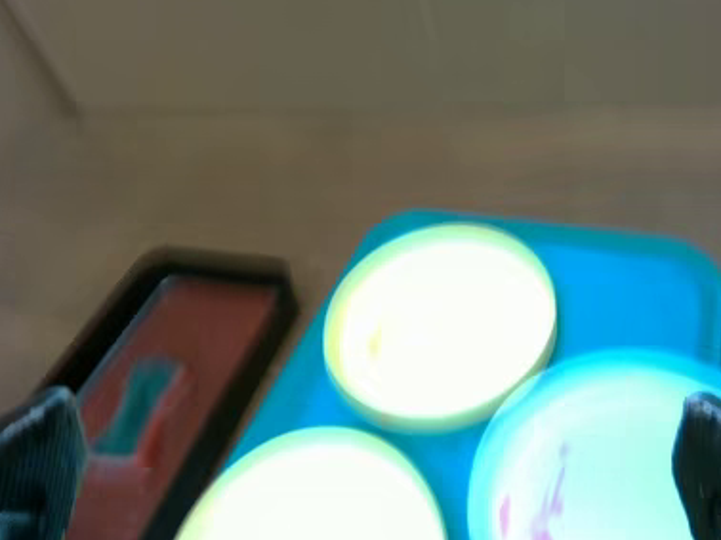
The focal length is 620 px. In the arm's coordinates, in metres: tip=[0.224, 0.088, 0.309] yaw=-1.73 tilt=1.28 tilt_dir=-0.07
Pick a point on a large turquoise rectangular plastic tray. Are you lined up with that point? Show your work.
Large turquoise rectangular plastic tray: at (638, 283)
Where the gripper would land if it went straight down: below the picture
Offset right in the picture ≈ 0.114 m
Offset up in the picture ≈ 0.264 m
Picture right, in the arm's axes = (cos(yaw), sin(yaw)) = (cos(-1.73), sin(-1.73)) = (-0.159, -0.987)
Picture up, in the arm's axes = (-sin(yaw), cos(yaw)) = (0.987, -0.159)
Move = offset right × picture right + offset up × picture up = 0.114 × (-0.159, -0.987) + 0.264 × (0.987, -0.159) = (0.242, -0.154) m
Goal = tip + move = (0.224, 0.088) + (0.242, -0.154) = (0.466, -0.066) m
Distance to move = √(0.242² + (-0.154)²) = 0.287 m
Lined up (within 0.02 m)? 0.287 ≥ 0.02, so no
